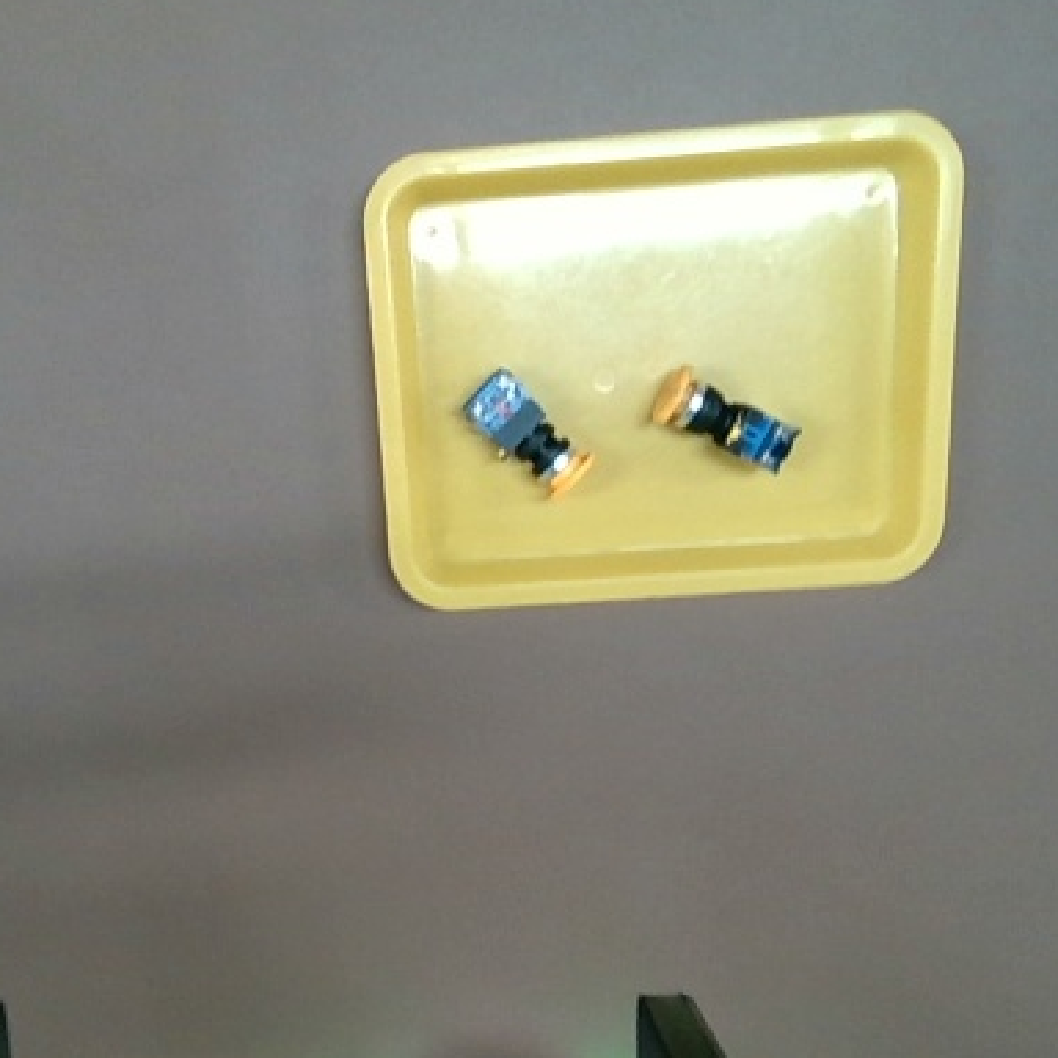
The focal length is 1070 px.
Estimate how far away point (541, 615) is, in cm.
68.3
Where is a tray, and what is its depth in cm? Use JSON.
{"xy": [692, 530], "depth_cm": 66.3}
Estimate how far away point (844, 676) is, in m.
0.683
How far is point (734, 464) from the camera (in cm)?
65.2
